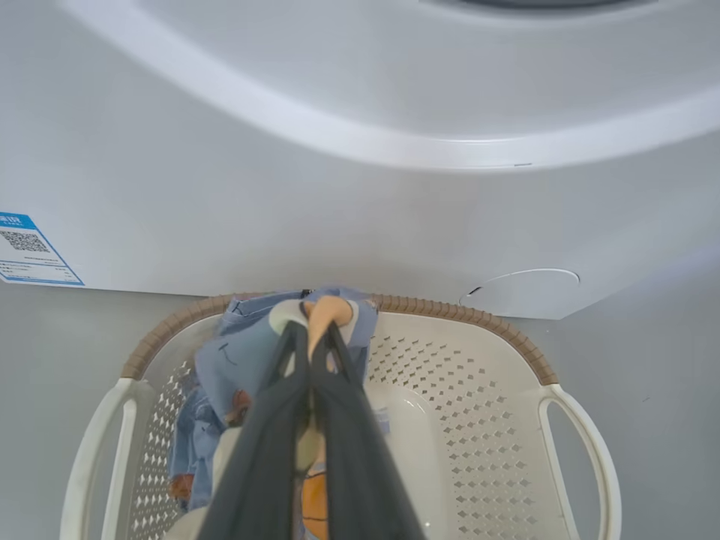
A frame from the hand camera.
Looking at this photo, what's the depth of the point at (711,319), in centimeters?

56 cm

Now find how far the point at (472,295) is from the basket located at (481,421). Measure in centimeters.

13 cm

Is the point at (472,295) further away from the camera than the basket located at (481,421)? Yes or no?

Yes

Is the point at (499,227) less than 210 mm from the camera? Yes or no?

No

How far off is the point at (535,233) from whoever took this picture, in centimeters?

29 cm

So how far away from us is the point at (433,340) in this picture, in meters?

0.31 m

